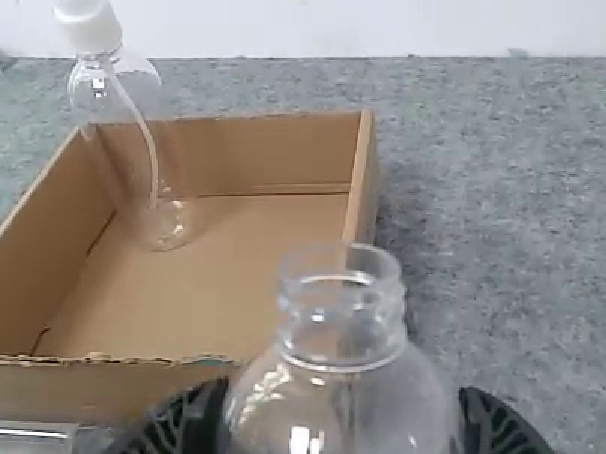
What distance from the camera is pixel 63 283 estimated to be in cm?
33.1

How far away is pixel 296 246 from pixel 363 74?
0.558ft

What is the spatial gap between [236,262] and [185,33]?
0.239 m

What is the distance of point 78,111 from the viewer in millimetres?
310

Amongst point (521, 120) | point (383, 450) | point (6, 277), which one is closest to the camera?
point (383, 450)

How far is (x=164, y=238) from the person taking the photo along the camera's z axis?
13.78 inches

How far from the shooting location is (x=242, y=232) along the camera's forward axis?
0.349 metres

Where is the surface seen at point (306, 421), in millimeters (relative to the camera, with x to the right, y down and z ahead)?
(1, 33, 111)

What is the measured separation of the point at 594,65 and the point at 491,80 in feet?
0.205

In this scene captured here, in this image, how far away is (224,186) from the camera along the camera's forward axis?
14.49 inches

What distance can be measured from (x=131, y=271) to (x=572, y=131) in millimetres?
247

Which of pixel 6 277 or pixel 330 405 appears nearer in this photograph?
pixel 330 405

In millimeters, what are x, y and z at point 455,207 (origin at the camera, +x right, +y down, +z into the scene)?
(77, -10, 338)

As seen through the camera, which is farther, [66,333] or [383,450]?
[66,333]

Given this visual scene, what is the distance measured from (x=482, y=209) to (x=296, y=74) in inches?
7.52

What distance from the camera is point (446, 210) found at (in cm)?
33.7

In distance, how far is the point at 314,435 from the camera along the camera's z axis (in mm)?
110

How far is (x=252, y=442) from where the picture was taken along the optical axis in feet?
0.372

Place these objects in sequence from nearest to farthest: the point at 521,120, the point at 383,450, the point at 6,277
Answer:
the point at 383,450 → the point at 6,277 → the point at 521,120

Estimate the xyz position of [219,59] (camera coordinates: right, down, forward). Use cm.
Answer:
(-6.1, -12.3, 50.7)

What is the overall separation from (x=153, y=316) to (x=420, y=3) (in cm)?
26.5

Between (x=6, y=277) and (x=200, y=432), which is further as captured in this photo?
(x=6, y=277)

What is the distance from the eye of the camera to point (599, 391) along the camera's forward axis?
0.245 m
